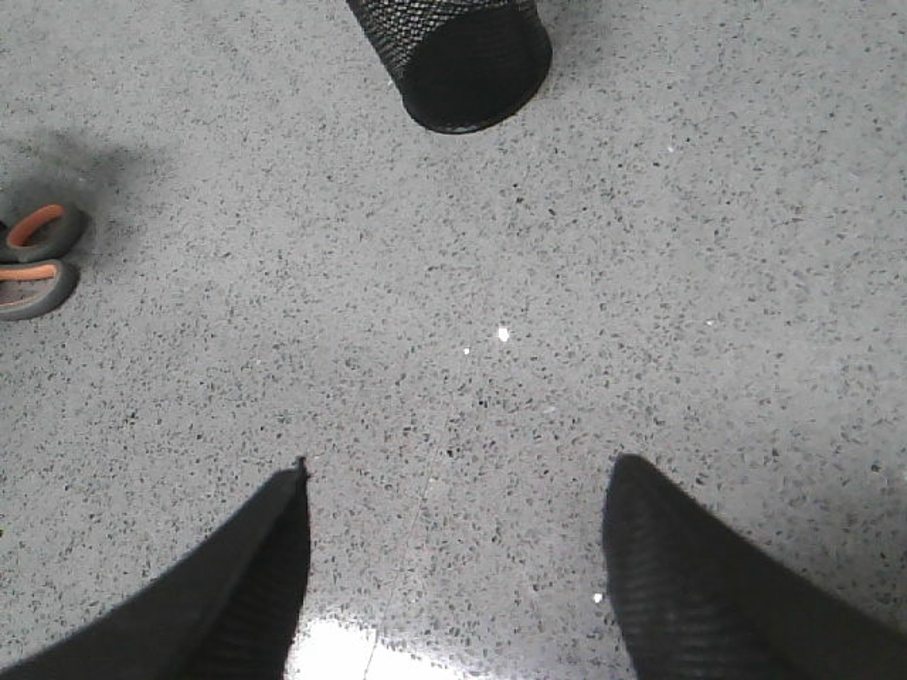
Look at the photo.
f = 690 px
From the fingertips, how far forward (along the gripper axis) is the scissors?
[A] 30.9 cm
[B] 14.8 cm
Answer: A
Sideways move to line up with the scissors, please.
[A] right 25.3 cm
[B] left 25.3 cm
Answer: B
